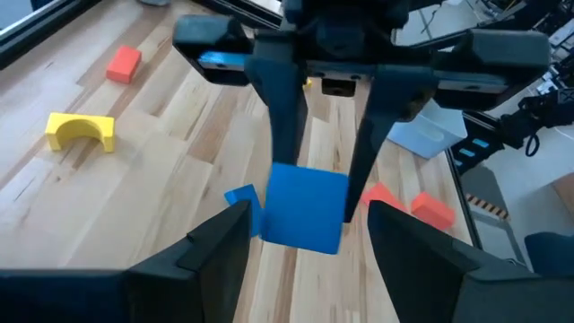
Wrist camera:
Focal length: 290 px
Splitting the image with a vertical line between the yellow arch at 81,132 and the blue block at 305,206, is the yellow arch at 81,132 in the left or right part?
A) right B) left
B) left
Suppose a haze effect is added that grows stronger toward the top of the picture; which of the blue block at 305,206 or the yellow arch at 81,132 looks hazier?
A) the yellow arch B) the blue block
A) the yellow arch
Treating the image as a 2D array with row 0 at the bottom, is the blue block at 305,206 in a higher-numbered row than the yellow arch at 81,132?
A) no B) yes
A) no
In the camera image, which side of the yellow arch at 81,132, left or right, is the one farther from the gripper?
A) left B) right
A) left
